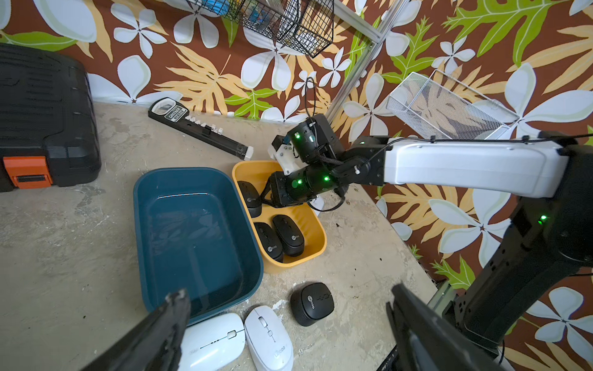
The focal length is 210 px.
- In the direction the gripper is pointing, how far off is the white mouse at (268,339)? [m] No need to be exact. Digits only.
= 0.12
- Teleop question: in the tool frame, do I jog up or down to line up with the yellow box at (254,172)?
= down
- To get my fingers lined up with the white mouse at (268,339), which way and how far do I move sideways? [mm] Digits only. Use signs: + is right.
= -39
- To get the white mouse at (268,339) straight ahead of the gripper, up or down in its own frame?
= down
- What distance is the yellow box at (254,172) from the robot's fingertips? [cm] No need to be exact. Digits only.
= 44
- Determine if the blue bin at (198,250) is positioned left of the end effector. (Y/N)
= Y
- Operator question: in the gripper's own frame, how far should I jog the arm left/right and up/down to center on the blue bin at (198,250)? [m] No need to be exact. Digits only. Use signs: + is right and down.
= [-0.17, 0.18]
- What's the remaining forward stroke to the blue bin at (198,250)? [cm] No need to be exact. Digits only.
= 22
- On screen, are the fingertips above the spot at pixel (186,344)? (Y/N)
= Y
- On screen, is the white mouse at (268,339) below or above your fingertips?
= below
